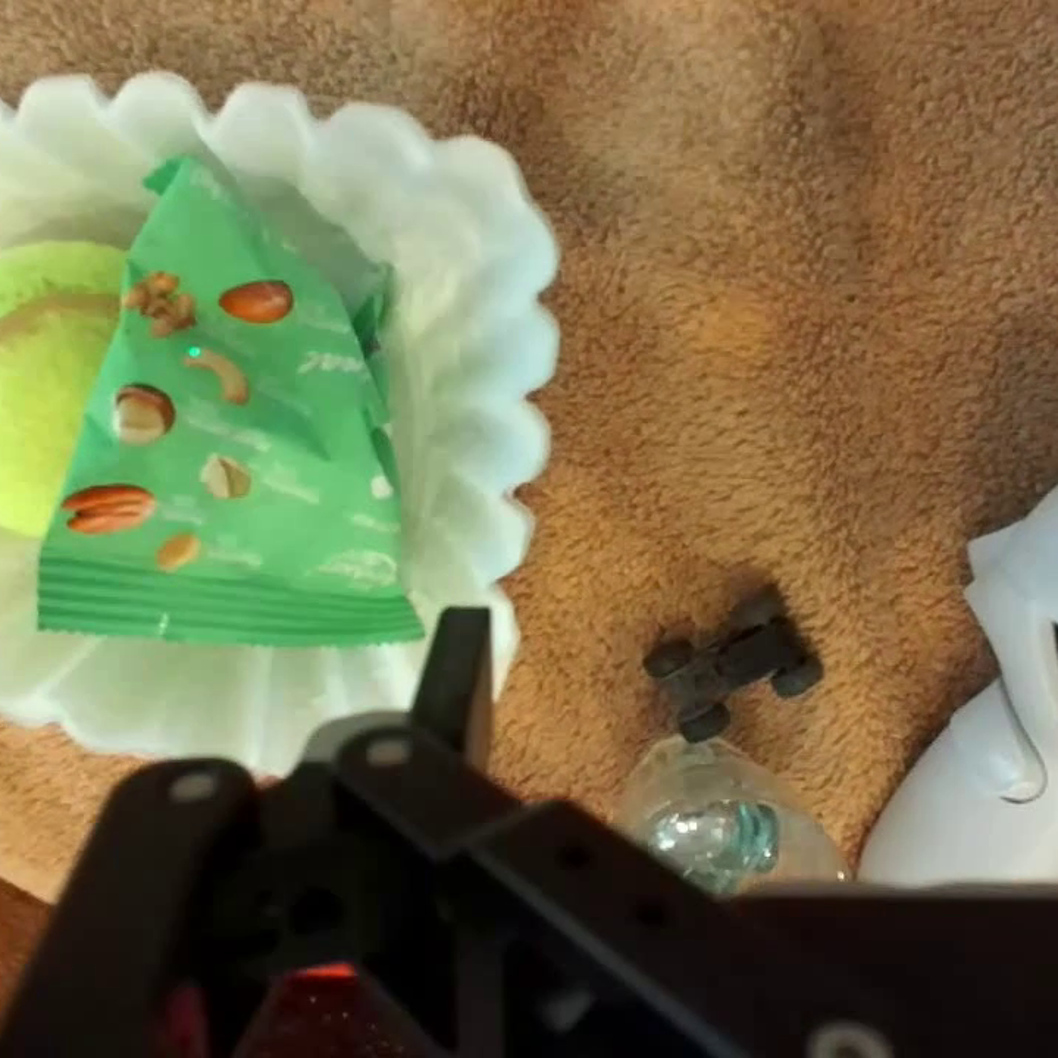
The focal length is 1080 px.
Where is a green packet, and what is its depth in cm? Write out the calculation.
Location: (222, 541)
Edge pixels: (228, 641), (252, 210)
Size in the image = √((252 - 228)² + (641 - 210)²) = 432 px
Actual size ≈ 8.4 cm
Depth = focal length × actual size / size in the image = 1080 × 8.4 / 432 = 21.0 cm
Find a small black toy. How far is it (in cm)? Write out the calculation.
Location: (758, 651)
Edge pixels: (672, 700), (799, 632)
Size in the image = √((799 - 672)² + (700 - 632)²) = 144 px
Actual size ≈ 3.6 cm
Depth = focal length × actual size / size in the image = 1080 × 3.6 / 144 = 27.0 cm
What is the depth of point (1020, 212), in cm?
26.0
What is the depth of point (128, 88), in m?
0.200
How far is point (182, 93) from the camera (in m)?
0.199
